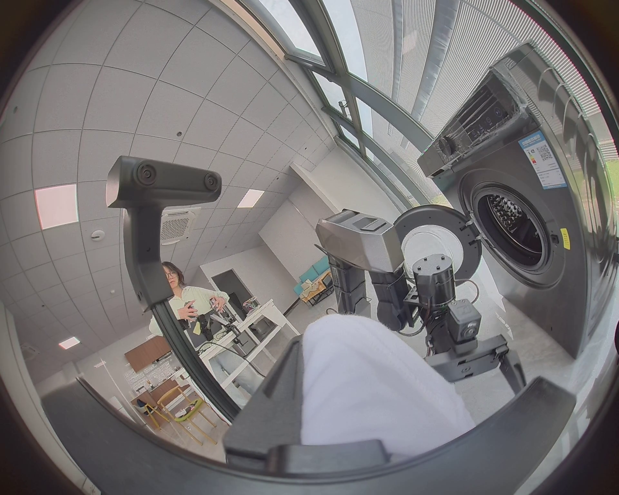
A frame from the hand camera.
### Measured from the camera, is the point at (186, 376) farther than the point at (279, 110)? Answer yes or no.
no

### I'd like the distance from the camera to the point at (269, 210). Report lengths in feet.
16.2

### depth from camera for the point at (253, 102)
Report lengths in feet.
5.9

